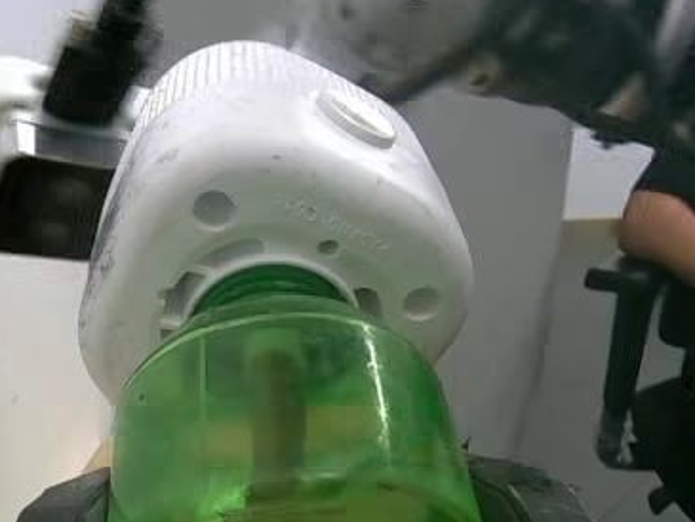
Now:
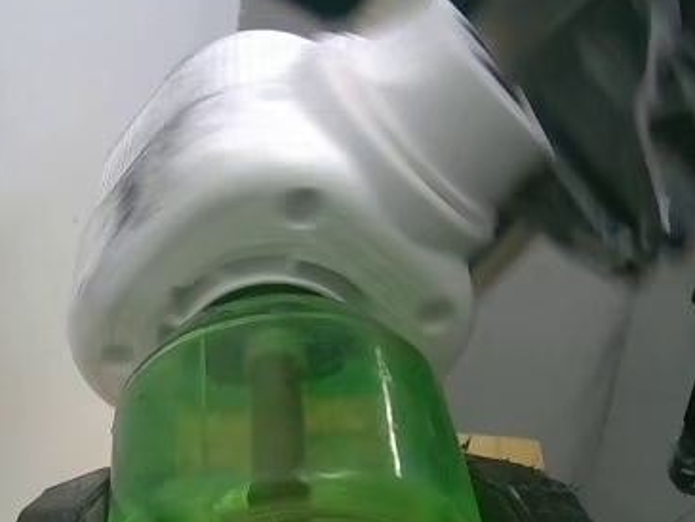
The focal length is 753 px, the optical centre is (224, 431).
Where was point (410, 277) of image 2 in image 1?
moved
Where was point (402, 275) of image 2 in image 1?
moved
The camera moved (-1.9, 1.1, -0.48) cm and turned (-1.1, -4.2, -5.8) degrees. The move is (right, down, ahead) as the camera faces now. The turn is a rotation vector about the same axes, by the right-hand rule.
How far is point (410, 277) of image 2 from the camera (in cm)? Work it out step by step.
In image 1: it moved, so can't triangulate
Depth by eye ≈ 9.1 cm
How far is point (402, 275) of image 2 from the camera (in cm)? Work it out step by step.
In image 1: it moved, so can't triangulate
Depth by eye ≈ 9.1 cm
